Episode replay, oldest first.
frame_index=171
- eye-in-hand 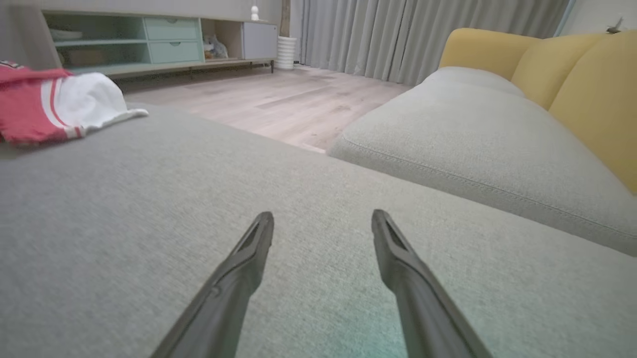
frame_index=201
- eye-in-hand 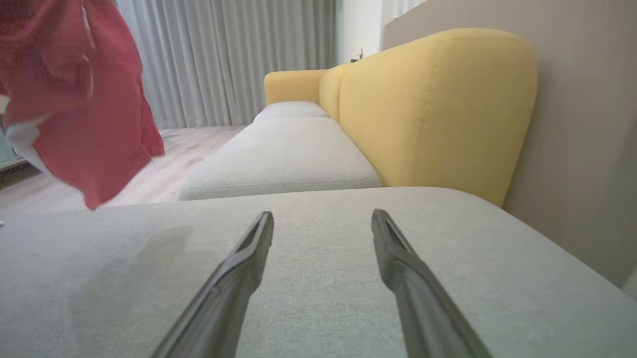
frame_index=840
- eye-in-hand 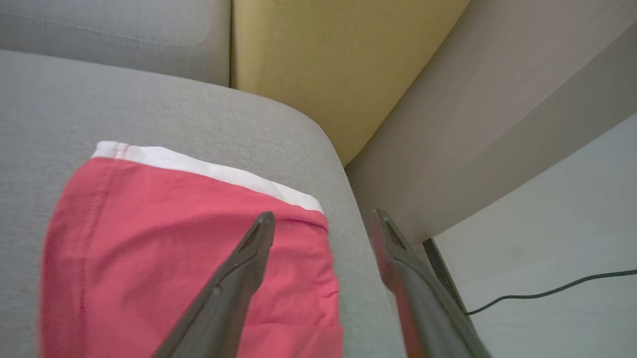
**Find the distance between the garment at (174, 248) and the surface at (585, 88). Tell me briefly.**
Just about 47 centimetres.

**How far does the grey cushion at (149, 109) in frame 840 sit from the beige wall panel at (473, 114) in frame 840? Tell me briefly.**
Roughly 46 centimetres in a straight line.

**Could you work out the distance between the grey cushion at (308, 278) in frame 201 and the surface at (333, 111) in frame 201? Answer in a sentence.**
The distance is about 163 centimetres.

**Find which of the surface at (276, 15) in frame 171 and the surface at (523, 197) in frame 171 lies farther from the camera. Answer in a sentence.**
The surface at (276, 15) in frame 171 sits farther back.

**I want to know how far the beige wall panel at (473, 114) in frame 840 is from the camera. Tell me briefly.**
Maybe 41 centimetres.

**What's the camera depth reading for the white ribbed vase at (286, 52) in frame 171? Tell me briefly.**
Depth: 292 centimetres.

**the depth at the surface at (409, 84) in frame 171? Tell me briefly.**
About 312 centimetres.

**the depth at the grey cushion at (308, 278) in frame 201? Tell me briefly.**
26 centimetres.

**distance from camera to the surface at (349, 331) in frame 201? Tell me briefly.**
Somewhere near 21 centimetres.

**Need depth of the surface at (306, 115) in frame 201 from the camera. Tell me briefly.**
Approximately 167 centimetres.

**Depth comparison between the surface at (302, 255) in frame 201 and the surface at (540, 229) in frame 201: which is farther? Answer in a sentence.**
The surface at (540, 229) in frame 201 is further.

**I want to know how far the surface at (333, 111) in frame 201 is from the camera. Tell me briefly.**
172 centimetres from the camera.

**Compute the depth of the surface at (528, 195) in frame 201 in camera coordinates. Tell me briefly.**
Around 63 centimetres.

